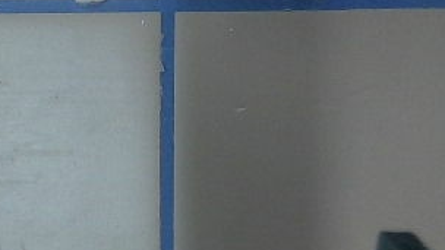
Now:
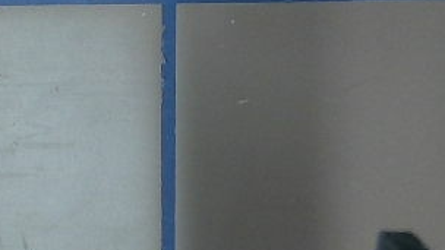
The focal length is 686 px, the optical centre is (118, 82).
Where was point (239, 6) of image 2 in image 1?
[237, 15]
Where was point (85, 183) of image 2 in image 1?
[84, 190]
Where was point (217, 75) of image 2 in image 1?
[215, 83]
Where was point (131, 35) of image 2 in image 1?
[130, 44]
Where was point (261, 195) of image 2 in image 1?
[259, 202]
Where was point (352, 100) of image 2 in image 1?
[349, 108]
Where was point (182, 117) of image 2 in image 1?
[181, 125]
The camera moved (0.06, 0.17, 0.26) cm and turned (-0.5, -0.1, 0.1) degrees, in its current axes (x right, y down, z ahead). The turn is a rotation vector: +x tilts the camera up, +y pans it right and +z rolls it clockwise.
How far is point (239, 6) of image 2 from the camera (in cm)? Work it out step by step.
Match in image 1: (237, 15)
Lens distortion: small
Corrected for the turn = (237, 15) rotated by (0.5, 0.1, -0.1) degrees = (238, 9)
Disparity in y = 9 − 6 = 3 px, too small to triangulate
Depth ≈ 46.6 cm
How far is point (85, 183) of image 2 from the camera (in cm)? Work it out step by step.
Match in image 1: (84, 190)
Lens distortion: small
Corrected for the turn = (84, 190) rotated by (0.5, 0.1, -0.1) degrees = (85, 184)
Disparity in y = 184 − 183 = 1 px, too small to triangulate
Depth ≈ 49.4 cm
